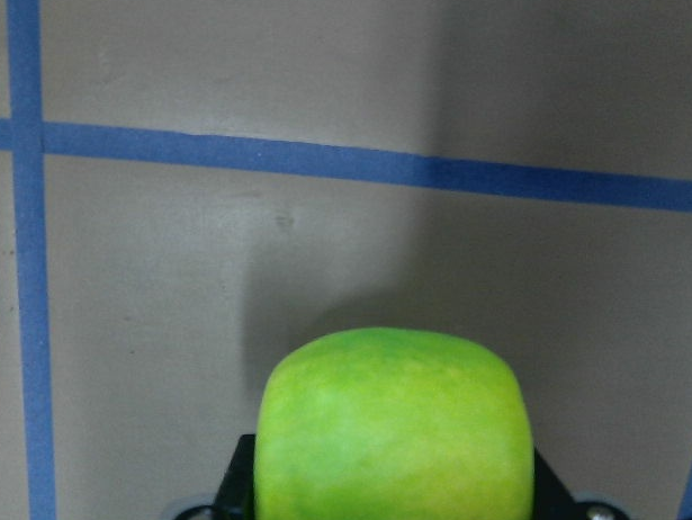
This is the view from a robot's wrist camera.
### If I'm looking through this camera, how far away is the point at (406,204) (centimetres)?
around 16.6 centimetres

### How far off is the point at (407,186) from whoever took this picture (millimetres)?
around 164 millimetres

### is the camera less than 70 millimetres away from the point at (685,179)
no

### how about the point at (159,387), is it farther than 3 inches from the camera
yes

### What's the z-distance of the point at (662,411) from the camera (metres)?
around 0.181 metres

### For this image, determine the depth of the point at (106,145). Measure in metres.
around 0.163 metres

